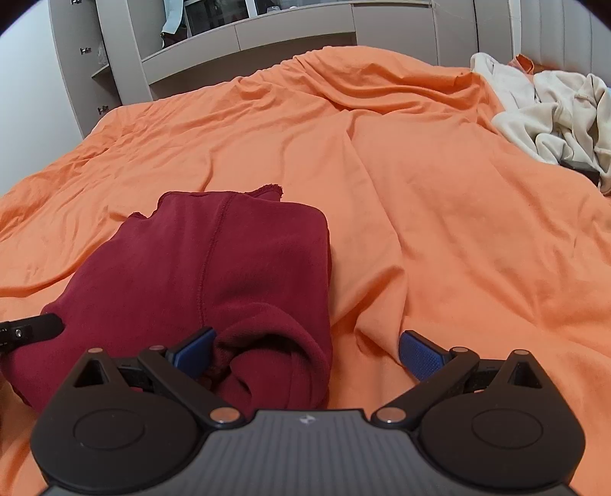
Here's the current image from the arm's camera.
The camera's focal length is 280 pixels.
Less than 190 millimetres from the camera: is that where the sheet at x=439, y=191 is? Return a boolean. False
